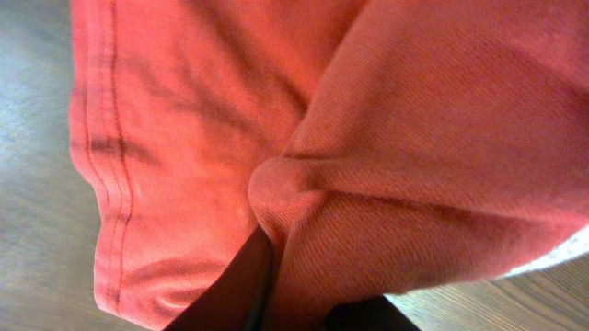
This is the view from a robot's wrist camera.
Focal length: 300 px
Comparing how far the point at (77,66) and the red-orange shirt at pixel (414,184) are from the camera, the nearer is the red-orange shirt at pixel (414,184).
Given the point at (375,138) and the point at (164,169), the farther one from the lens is the point at (164,169).
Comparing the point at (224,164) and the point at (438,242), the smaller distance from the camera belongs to the point at (438,242).
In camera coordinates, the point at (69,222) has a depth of 193 millimeters.
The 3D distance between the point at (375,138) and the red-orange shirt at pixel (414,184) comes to 20 millimeters.
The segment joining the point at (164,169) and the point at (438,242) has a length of 147 millimeters.
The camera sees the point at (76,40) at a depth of 155 millimeters.
